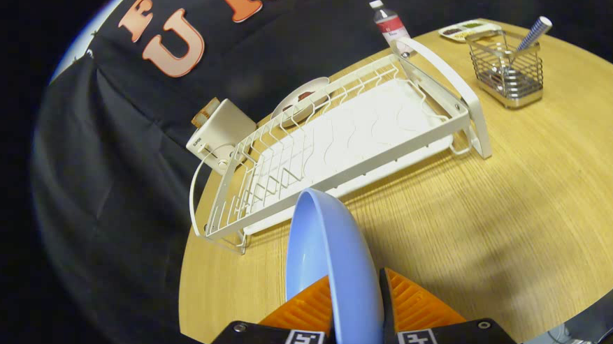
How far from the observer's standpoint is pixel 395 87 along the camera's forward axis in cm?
41.5

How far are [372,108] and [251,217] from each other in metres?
0.31

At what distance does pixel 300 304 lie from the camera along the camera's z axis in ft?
0.32

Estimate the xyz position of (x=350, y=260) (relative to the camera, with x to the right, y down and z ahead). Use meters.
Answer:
(0.020, 0.049, 0.102)

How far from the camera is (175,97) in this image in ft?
2.65

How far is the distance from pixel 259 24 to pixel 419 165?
710 millimetres

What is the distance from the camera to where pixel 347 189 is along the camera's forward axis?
28.4 centimetres

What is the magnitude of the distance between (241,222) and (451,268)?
0.799ft

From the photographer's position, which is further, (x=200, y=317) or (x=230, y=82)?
(x=230, y=82)

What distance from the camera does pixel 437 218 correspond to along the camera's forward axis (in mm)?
195

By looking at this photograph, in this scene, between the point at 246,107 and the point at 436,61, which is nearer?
the point at 436,61

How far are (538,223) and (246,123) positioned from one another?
28.45 inches

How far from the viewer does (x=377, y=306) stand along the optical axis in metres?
0.08

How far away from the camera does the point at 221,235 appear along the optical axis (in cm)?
30.6

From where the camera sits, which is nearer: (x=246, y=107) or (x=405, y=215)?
(x=405, y=215)

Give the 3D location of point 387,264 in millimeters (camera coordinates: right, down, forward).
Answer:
(76, 105, 199)

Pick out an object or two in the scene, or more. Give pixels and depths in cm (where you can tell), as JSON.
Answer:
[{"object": "white wire dish rack", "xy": [340, 142]}, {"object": "flat tray", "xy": [466, 29]}, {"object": "wooden table", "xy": [536, 199], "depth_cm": 12.7}, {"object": "light blue plate", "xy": [335, 268], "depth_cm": 9.6}, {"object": "white box", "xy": [219, 131], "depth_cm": 54.8}, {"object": "plastic bottle", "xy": [389, 24], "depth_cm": 38.2}]

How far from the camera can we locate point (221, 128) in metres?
0.56
